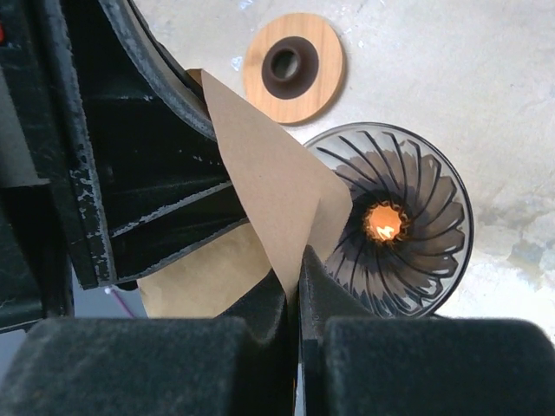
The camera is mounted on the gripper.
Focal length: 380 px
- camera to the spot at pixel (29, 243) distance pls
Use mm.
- 89 millimeters
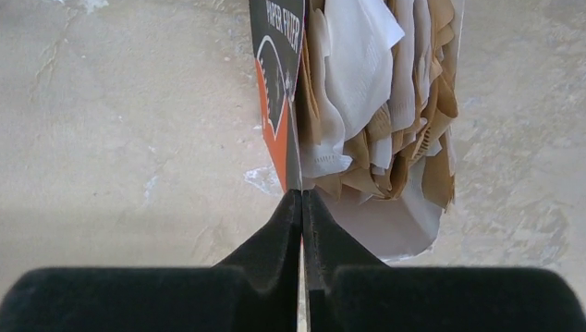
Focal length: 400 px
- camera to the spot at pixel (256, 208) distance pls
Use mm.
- 300 millimeters
